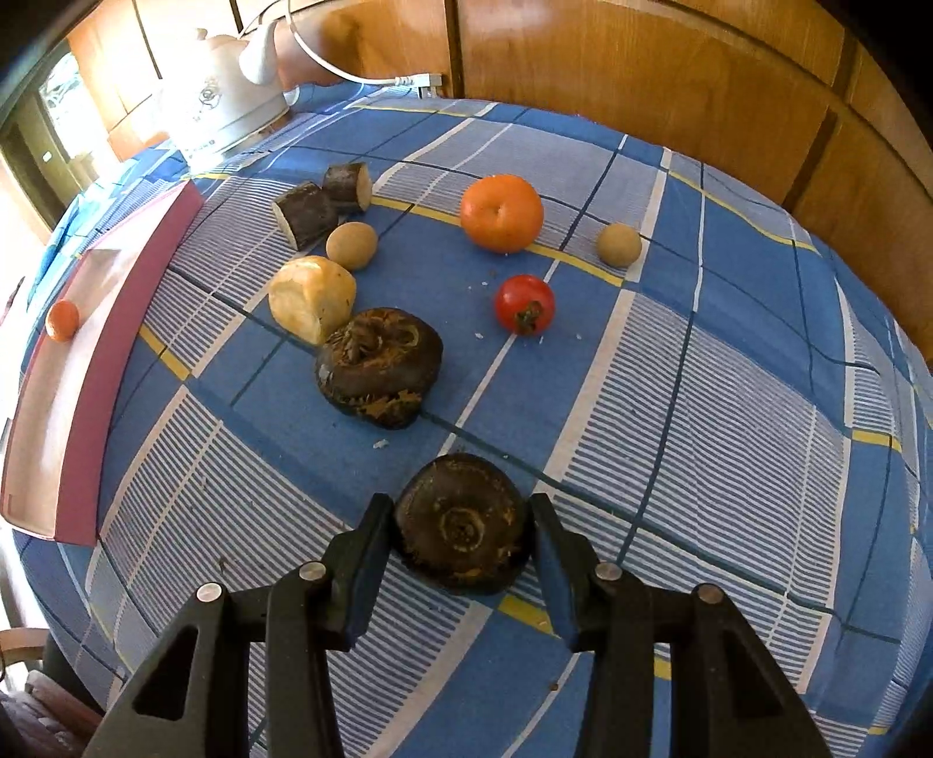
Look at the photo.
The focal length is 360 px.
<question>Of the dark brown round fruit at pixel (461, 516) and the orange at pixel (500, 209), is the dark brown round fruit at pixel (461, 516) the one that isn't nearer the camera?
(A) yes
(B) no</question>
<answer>B</answer>
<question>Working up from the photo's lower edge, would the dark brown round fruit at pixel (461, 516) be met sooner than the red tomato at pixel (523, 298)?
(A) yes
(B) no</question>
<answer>A</answer>
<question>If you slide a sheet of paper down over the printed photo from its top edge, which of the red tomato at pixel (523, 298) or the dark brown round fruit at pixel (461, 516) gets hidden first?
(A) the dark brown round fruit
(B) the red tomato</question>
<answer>B</answer>
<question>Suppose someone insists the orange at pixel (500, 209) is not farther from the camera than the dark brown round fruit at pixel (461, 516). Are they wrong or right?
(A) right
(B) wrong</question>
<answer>B</answer>
